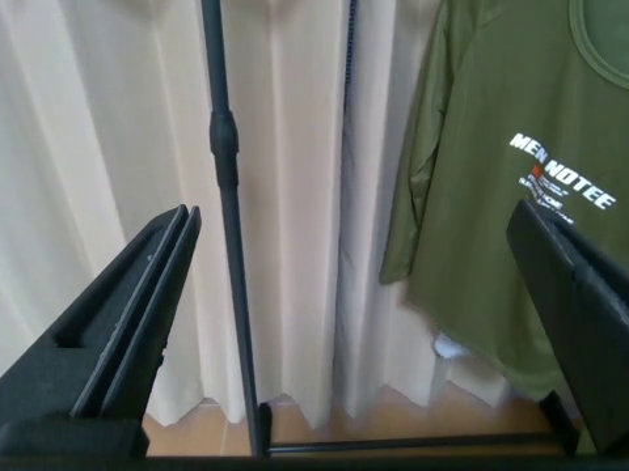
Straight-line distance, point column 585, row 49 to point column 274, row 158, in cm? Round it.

I get 50 cm.

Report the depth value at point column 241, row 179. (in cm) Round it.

Close to 78 cm.

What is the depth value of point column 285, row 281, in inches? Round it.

It's 38 in away.

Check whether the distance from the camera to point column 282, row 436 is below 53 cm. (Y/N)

N

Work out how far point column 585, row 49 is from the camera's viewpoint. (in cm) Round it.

I'd estimate 48 cm.

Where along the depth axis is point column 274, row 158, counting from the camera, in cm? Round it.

About 79 cm.

